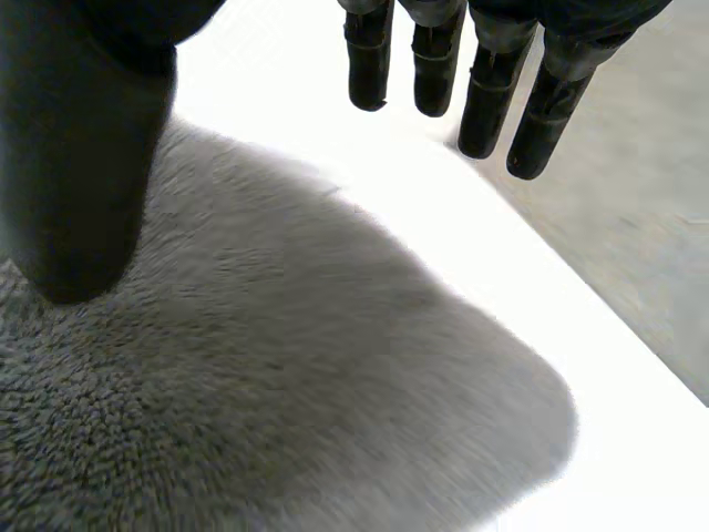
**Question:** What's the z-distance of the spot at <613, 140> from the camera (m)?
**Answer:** 0.634m

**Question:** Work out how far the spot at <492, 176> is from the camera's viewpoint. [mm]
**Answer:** 792mm

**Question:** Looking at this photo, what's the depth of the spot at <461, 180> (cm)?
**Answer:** 70.9cm

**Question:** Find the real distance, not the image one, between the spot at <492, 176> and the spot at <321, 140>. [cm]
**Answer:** 38.5cm

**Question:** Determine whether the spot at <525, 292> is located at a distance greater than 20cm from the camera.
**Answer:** Yes

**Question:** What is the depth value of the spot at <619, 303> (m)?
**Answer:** 0.603m

